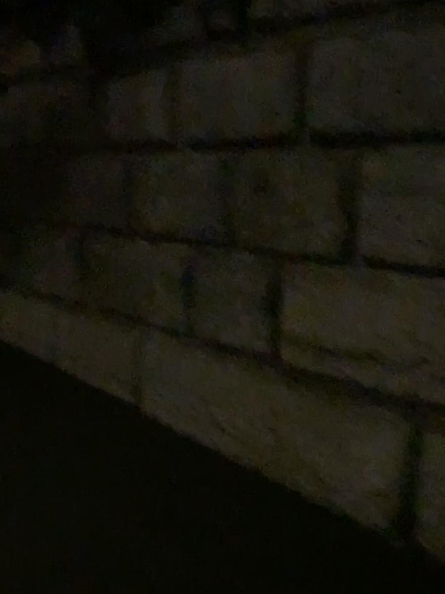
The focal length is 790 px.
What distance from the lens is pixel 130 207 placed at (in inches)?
162

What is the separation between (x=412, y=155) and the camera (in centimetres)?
269

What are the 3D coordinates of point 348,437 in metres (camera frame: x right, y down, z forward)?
(0.49, 0.54, 3.01)

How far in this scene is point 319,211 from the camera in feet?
10.1

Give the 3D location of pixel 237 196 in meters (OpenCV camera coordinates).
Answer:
(0.07, -0.44, 3.50)

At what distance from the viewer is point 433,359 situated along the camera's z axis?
268cm

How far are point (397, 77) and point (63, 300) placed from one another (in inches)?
100

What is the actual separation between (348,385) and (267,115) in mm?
1160

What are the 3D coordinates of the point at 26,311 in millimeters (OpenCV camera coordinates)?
(-1225, 92, 4975)

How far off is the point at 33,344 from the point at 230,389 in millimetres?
1857

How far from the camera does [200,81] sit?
11.9 ft

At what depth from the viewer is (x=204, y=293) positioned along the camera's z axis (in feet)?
12.3

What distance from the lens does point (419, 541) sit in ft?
8.93

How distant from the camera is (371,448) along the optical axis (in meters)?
2.93

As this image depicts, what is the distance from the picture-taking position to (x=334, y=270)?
120 inches
